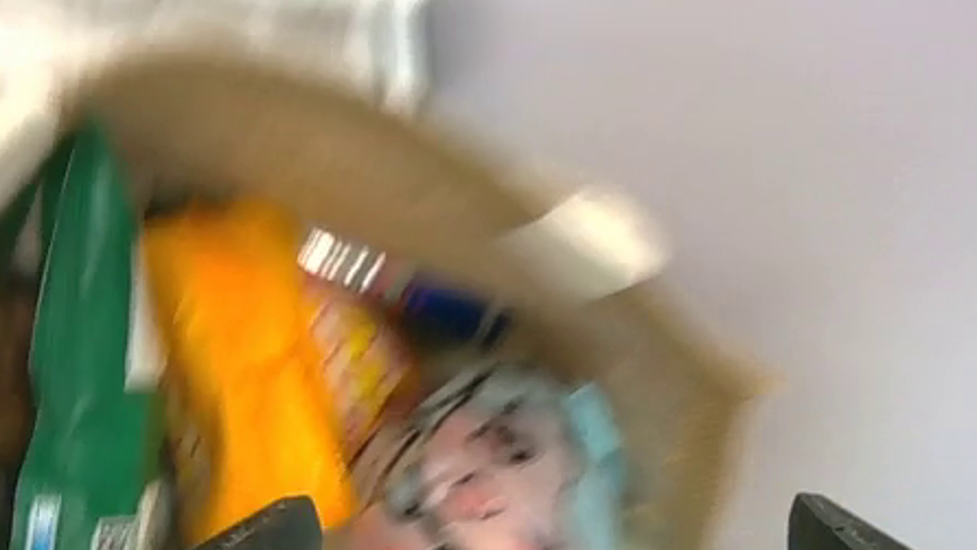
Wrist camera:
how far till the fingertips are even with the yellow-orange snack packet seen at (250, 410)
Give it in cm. 11.8 centimeters
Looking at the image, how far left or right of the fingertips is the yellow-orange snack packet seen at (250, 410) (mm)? 115 millimeters left
